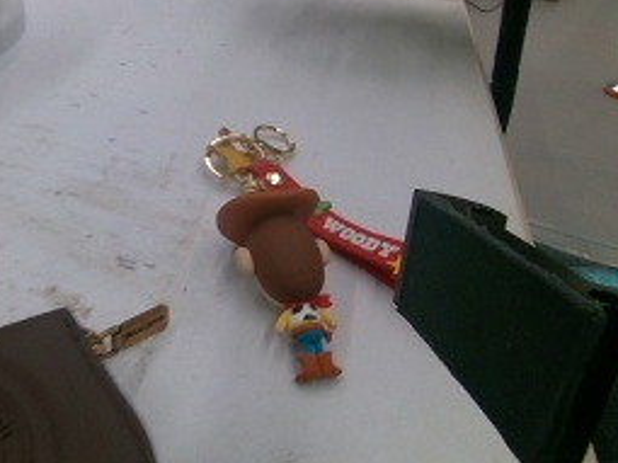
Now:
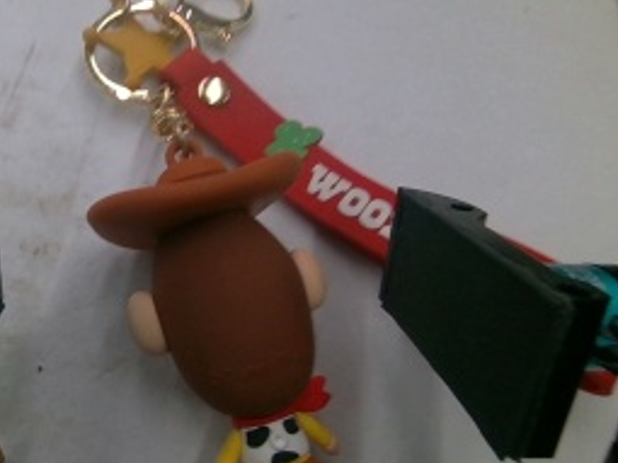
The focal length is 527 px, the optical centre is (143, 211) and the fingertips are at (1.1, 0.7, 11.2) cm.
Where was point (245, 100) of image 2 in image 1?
[291, 184]
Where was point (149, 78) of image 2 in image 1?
[239, 171]
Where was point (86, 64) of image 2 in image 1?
[203, 163]
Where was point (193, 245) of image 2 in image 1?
[268, 225]
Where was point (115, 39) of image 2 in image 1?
[222, 151]
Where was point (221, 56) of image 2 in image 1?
[278, 164]
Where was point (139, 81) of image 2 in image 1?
[234, 172]
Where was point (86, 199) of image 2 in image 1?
[206, 222]
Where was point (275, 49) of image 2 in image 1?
[307, 168]
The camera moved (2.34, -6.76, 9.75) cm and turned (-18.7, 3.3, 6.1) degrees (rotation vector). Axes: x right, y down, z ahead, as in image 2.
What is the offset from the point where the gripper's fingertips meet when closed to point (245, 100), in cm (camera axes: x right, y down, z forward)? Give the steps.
In image 1: (291, 184)
Lens distortion: small
Corrected for the turn = (291, 184) rotated by (18.7, -3.3, -6.1) degrees = (255, -12)
Disparity in y = -12 − 100 = -112 px
Pixels from centre = -12 − 211 = -223 px
Depth = (focal length × move down − pixels from centre × move ahead) / disparity = (527 × (-6.76) − (-223) × 9.75) / (-112) = (-3562.52 − (-2174.25)) / (-112) = -1388.27 / (-112) = 12.4 cm
Right of the camera = (x − centre x) × depth / focal length = (245 − 143) × 12.4 / 527 = 2.4 cm
Down from the camera = (y − centre y) × depth / focal length = (100 − 211) × 12.4 / 527 = -2.6 cm
Offset = (right, down, depth) − fingertips = (2.4, -2.6, 12.4) − (1.1, 0.7, 11.2) = (1.3, -3.3, 1.2) cm
Would the fingertips close on that exact spot? no
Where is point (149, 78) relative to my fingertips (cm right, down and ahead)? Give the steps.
In image 1: (239, 171)
Lens distortion: small
Corrected for the turn = (239, 171) rotated by (18.7, -3.3, -6.1) degrees = (200, -21)
Disparity in y = -21 − 78 = -99 px
Pixels from centre = -21 − 211 = -232 px
Depth = (focal length × move down − pixels from centre × move ahead) / disparity = (527 × (-6.76) − (-232) × 9.75) / (-99) = (-3562.52 − (-2262)) / (-99) = -1300.52 / (-99) = 13.1 cm
Right of the camera = (x − centre x) × depth / focal length = (149 − 143) × 13.1 / 527 = 0.1 cm
Down from the camera = (y − centre y) × depth / focal length = (78 − 211) × 13.1 / 527 = -3.3 cm
Offset = (right, down, depth) − fingertips = (0.1, -3.3, 13.1) − (1.1, 0.7, 11.2) = (-1.0, -4.0, 1.9) cm
Would the fingertips close on that exact spot? no
